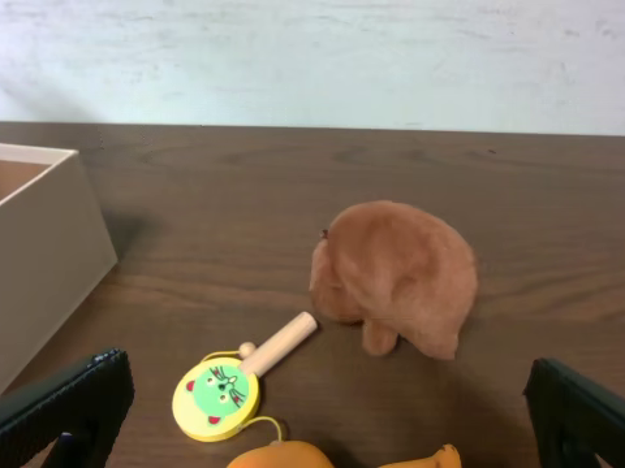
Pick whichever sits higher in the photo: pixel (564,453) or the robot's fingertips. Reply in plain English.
The robot's fingertips are higher in the photo.
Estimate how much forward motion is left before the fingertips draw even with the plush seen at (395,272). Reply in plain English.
Along the gripper's pointing direction, the plush seen at (395,272) lies ahead of the fingertips by 14.2 cm.
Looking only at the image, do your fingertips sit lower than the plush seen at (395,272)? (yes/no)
Yes.
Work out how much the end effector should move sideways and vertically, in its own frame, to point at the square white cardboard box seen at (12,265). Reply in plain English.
The in-plane displacement from the gripper axis to the square white cardboard box seen at (12,265) amounts to 18.8 cm to the left and 5.1 cm down.
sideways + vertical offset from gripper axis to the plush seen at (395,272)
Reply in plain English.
The in-plane displacement from the gripper axis to the plush seen at (395,272) amounts to 3.9 cm to the right and 5.2 cm down.
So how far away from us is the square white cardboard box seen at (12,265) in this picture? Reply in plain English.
The distance between the camera and the square white cardboard box comes out to 25.0 cm.
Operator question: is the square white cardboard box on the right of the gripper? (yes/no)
No.
